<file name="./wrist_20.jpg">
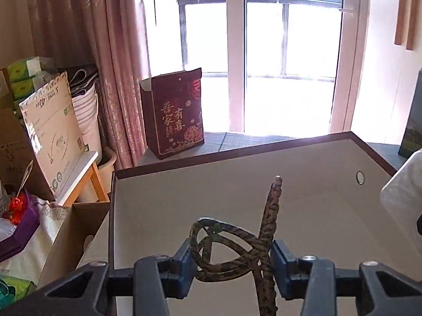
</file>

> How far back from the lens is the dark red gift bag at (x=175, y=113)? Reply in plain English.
The picture puts the dark red gift bag at (x=175, y=113) at a depth of 50.2 cm.
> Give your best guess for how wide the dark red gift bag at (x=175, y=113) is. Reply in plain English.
The estimated width of the dark red gift bag at (x=175, y=113) is 11.4 cm.
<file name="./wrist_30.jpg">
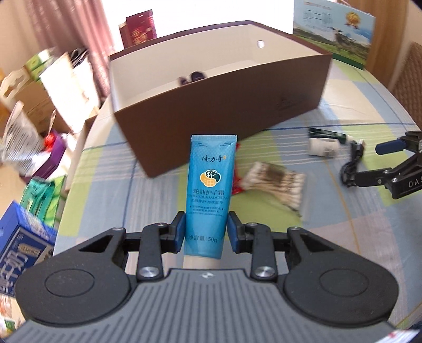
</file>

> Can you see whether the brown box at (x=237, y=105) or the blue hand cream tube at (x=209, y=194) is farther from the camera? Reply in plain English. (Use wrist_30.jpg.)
For the brown box at (x=237, y=105) versus the blue hand cream tube at (x=209, y=194), the deeper object is the brown box.
